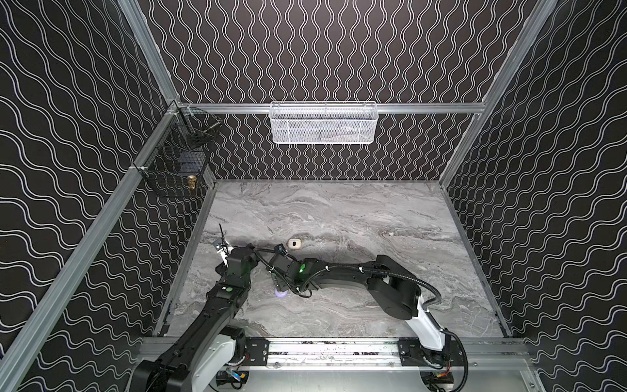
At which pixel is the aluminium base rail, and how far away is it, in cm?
(281, 353), 77.3 cm
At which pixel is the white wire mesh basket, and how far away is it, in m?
(343, 125), 0.967 m
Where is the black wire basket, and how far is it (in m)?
(174, 159), 0.952 m
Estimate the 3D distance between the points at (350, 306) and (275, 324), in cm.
26.5
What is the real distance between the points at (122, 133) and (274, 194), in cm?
62.7
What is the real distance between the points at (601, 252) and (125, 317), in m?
1.236
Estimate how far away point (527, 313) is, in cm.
77.0
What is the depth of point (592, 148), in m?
0.569
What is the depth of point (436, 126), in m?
1.029
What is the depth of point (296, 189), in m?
1.199
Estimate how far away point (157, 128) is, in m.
0.842
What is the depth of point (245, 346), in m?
0.702
